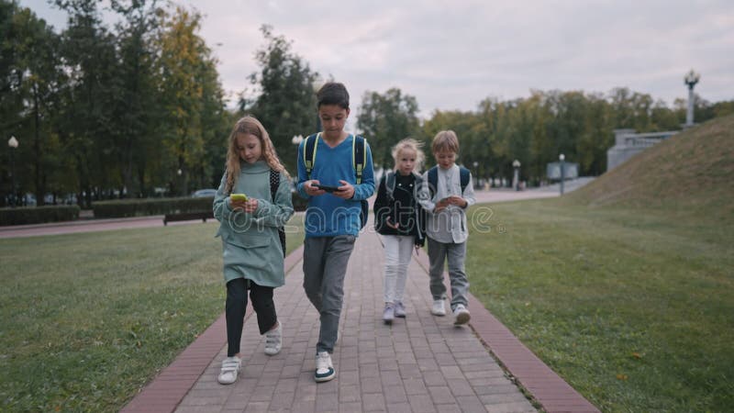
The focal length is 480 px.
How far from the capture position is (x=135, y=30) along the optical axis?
29656 mm

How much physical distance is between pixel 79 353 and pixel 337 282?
237 cm

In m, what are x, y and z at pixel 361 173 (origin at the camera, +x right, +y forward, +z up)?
(-0.04, 3.60, 0.25)

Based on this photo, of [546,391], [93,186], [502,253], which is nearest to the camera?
[546,391]

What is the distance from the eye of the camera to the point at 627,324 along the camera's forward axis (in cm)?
468

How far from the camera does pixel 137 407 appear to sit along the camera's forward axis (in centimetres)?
297

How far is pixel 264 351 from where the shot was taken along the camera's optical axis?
13.0ft

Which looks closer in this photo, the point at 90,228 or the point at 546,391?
the point at 546,391

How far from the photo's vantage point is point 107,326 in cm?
480

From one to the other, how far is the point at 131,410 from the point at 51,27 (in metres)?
37.3

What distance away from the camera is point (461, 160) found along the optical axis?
7938cm

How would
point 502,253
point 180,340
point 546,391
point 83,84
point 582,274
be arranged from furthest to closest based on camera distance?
point 83,84 > point 502,253 > point 582,274 > point 180,340 > point 546,391

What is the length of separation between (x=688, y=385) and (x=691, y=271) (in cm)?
463

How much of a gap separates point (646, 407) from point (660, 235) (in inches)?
382

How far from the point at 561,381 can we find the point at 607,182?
23356 millimetres

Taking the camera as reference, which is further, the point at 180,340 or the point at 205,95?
the point at 205,95

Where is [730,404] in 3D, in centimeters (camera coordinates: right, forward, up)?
(234, 306, -127)

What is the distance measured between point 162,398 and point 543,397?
2457mm

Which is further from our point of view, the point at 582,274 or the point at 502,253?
the point at 502,253

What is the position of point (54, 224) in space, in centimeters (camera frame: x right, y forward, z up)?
(-1589, 2417, -91)

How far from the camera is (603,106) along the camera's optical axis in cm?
6347

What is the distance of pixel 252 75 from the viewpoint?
40.0 m

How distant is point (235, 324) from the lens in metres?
3.40
